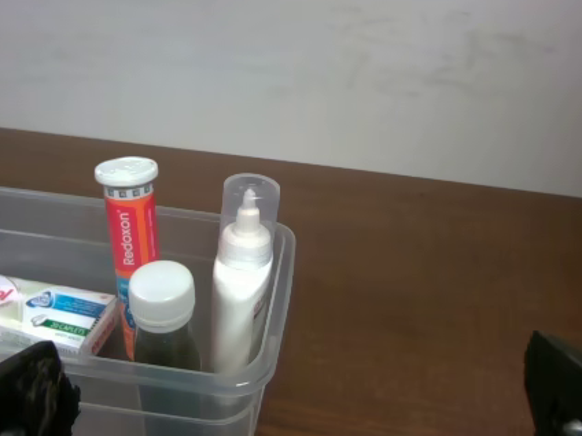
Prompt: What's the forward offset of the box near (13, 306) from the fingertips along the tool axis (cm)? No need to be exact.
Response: 17 cm

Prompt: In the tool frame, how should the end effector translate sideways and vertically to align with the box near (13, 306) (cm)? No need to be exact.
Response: left: 18 cm, down: 11 cm

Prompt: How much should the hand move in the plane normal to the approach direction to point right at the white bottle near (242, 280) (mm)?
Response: left: 19 mm, down: 65 mm

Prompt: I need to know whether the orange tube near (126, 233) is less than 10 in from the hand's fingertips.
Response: yes

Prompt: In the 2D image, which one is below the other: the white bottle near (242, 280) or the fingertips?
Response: the fingertips

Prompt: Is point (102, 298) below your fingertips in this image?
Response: no

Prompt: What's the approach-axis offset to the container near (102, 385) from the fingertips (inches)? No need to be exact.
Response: 3 in

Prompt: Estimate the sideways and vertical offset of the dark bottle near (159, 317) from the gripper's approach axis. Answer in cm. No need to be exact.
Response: left: 5 cm, down: 6 cm

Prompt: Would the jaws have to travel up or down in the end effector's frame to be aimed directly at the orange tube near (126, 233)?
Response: down

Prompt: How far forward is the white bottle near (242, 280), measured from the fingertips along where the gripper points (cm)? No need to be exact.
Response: 13 cm

